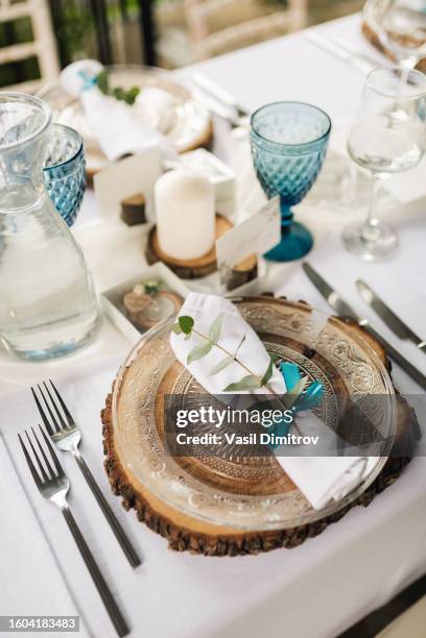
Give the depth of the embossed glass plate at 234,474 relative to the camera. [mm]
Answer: Somewhere near 919 mm.
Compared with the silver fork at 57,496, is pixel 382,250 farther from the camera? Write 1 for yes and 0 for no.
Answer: 1
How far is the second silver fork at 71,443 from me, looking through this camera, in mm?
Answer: 986 mm, roughly.
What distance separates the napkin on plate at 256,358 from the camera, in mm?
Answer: About 980 mm from the camera.
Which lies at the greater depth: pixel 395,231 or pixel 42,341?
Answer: My answer is pixel 395,231.
